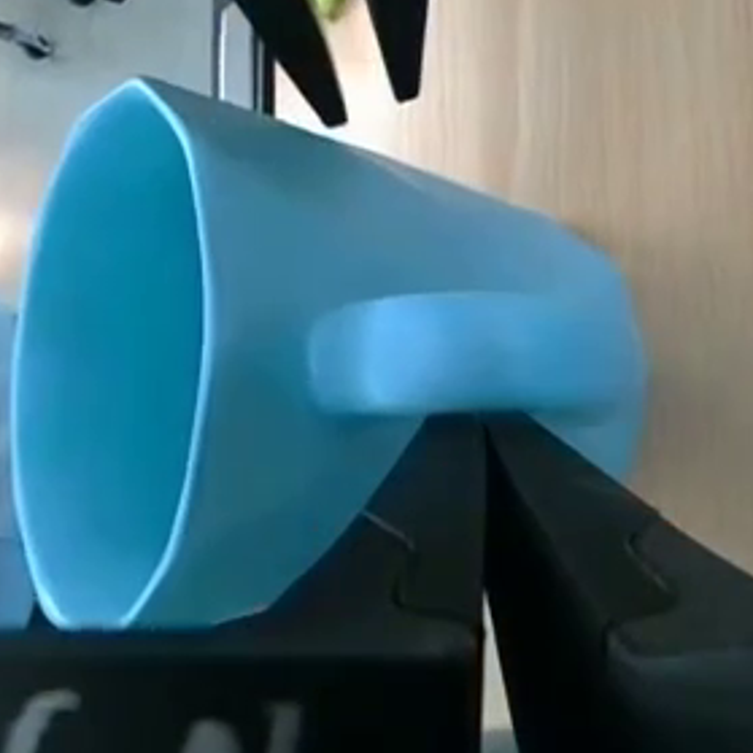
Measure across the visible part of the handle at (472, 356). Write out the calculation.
Physical span ≈ 1.4 cm
Opposite edges: (472, 292), (472, 411)
Apparent span = 411 - 292 = 119 px
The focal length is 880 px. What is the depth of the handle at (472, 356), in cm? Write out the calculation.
Distance from the camera = focal length · physical span / apparent span = 880 · 1.4 / 119 = 10.4 cm
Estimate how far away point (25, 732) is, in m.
0.035
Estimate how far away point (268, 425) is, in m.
0.109
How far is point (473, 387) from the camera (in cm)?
10.3
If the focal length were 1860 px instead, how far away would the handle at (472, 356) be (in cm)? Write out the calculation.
Distance from the camera = focal length · physical span / apparent span = 1860 · 1.4 / 119 = 21.9 cm
